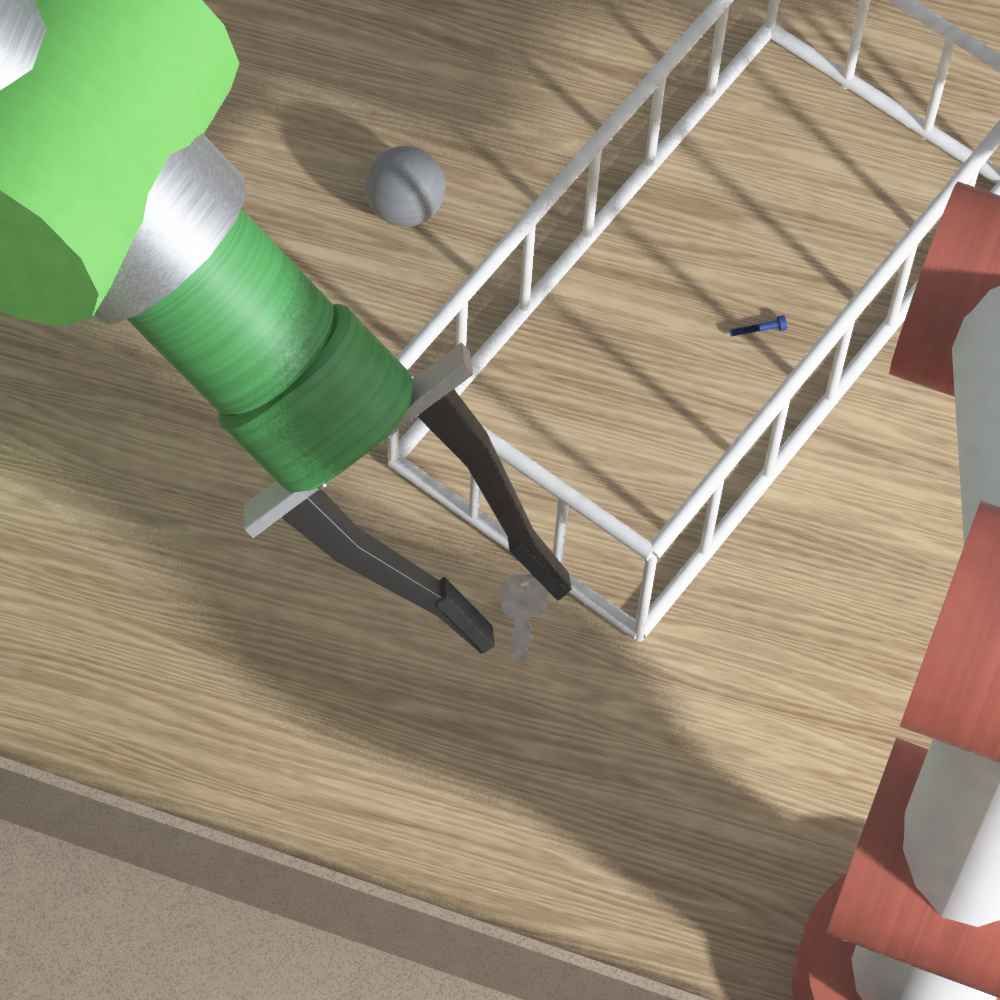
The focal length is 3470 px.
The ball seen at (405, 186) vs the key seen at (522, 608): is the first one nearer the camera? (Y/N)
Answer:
N.
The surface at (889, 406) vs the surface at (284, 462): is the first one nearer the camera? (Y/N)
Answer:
N.
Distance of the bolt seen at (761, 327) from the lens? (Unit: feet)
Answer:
Maybe 5.6 feet.
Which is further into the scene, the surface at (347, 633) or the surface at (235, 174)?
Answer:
It's the surface at (347, 633).
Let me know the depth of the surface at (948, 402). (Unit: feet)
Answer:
Its depth is about 5.5 feet.
